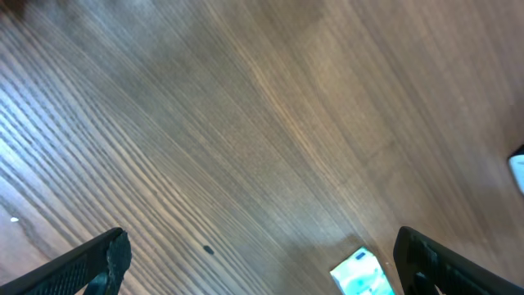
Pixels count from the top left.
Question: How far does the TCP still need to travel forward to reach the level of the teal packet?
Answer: Something like 5.6 inches.

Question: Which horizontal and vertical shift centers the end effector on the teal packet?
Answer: 4.5 inches to the right and 7.9 inches down, roughly.

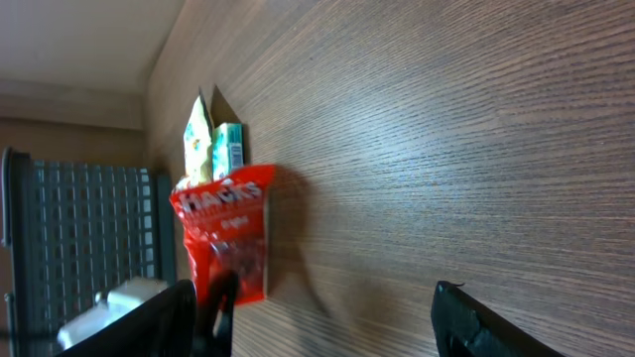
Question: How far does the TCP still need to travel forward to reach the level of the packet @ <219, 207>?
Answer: Something like 8.4 inches.

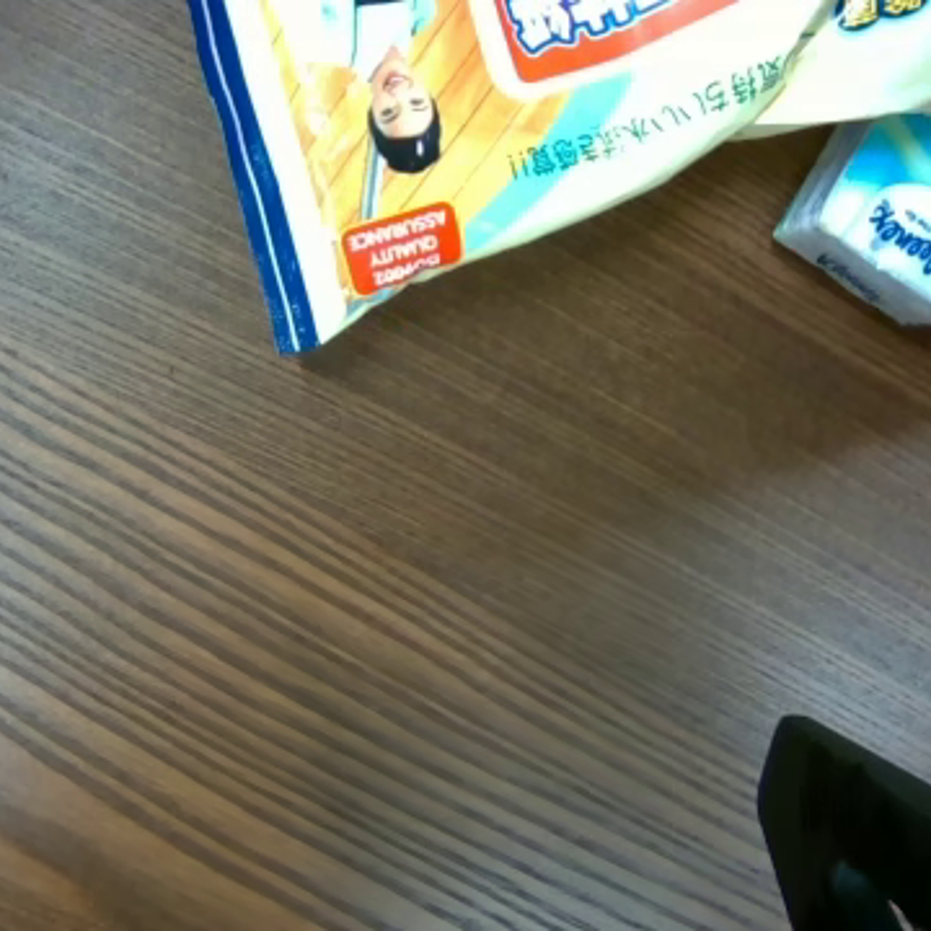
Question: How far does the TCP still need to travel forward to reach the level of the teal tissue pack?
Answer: Something like 6.4 inches.

